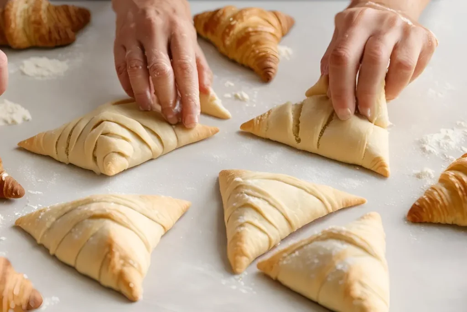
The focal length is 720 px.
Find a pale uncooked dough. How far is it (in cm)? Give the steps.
Location: (271, 210)
Endpoints: (226, 223), (365, 199)
Size in the image = sqrt((365 - 226)^2 + (223 - 199)^2) = 141 px
Actual size ≈ 9.8 cm
Distance = focal length * actual size / size in the image = 720 * 9.8 / 141 = 50.0 cm
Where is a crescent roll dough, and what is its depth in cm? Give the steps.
Location: (114, 138)
Endpoints: (19, 145), (218, 130)
Size in the image = sqrt((218 - 19)^2 + (145 - 130)^2) = 200 px
Actual size ≈ 15.3 cm
Distance = focal length * actual size / size in the image = 720 * 15.3 / 200 = 55.1 cm
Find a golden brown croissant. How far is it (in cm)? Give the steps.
Location: (246, 35)
Endpoints: (195, 17), (276, 46)
Size in the image = sqrt((276 - 195)^2 + (46 - 17)^2) = 86 px
Actual size ≈ 8.0 cm
Distance = focal length * actual size / size in the image = 720 * 8.0 / 86 = 67.0 cm
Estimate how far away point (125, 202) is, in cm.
49.1
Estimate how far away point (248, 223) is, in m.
0.483
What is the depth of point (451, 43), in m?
0.694
